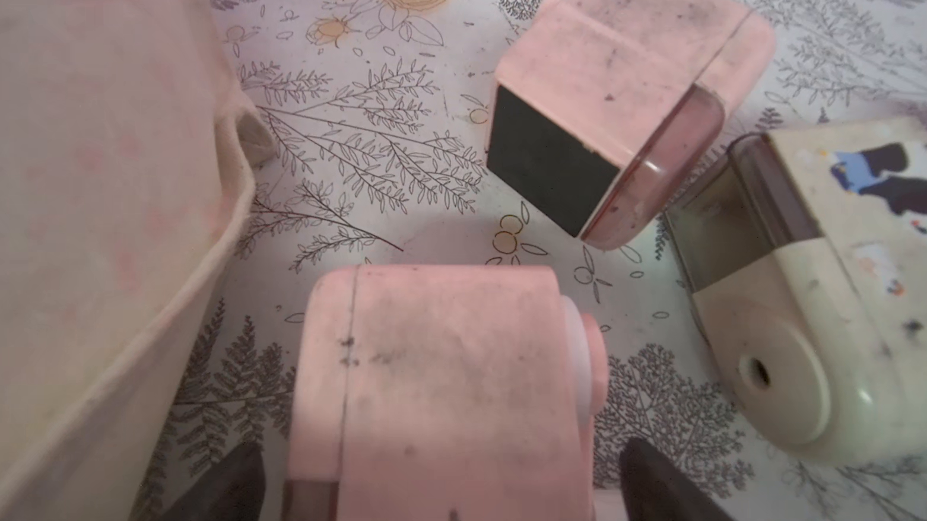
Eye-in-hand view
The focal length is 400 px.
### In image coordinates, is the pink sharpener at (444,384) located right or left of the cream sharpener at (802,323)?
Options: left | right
left

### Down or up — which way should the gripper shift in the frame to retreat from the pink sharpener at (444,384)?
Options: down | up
down

